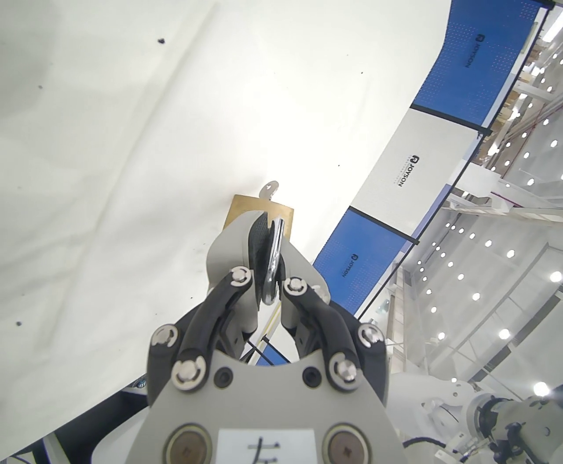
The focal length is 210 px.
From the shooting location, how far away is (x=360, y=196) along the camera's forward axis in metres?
2.910

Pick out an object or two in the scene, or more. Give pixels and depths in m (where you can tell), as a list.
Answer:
- padlock (279, 212)
- key (268, 190): 0.185 m

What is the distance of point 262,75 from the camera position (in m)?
0.119

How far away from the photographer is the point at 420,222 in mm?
2559

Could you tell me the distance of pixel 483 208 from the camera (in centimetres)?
497.6

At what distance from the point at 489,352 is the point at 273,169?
21.139 ft

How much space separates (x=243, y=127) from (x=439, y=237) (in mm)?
7450

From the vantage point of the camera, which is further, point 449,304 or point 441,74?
point 449,304

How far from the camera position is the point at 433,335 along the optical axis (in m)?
5.499

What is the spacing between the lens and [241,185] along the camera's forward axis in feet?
0.525

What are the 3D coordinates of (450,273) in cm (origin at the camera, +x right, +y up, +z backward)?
(505.2, -117.2, -578.5)

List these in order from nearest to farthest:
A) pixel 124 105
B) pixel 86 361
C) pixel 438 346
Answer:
pixel 124 105
pixel 86 361
pixel 438 346

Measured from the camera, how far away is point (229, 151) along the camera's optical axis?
5.21 inches

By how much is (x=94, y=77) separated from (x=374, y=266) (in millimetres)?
3262

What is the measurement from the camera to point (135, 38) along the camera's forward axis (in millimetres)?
68

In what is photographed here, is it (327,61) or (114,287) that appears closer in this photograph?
(114,287)

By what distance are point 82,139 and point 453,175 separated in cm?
314.3

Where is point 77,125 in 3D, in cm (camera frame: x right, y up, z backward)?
(-7.0, 3.8, -7.0)
